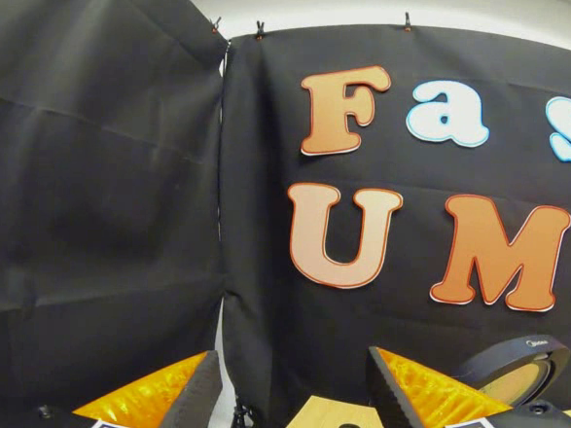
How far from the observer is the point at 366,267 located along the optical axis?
809mm

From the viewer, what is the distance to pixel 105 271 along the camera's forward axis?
22.19 inches

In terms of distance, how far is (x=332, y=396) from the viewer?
845mm

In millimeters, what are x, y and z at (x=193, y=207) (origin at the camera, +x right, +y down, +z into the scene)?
(-268, -22, 874)

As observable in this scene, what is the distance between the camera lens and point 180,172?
0.817 m

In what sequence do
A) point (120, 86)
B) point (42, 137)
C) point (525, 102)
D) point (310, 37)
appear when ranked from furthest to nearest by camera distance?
point (310, 37) → point (525, 102) → point (120, 86) → point (42, 137)

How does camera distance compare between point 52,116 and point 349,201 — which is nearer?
point 52,116

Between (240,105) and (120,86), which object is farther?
(240,105)

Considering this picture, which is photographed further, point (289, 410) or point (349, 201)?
point (289, 410)

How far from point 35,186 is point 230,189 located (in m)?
0.635

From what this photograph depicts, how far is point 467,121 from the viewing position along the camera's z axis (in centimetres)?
72.5

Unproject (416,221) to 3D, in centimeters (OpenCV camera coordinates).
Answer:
(33.9, 2.0, 75.4)

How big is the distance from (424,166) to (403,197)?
0.374 feet

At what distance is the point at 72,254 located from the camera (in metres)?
0.486

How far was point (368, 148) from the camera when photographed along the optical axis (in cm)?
83.0

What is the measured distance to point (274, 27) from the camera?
100.4 cm

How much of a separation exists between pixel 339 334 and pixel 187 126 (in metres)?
0.816

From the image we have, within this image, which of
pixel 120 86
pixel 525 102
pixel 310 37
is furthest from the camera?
pixel 310 37

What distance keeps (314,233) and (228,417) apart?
919mm

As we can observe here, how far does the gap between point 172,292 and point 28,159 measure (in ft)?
1.701

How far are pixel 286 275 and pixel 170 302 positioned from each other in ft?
1.210

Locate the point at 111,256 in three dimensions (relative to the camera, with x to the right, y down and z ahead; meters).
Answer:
(-0.370, 0.099, 0.582)

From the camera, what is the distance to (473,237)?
68.3cm
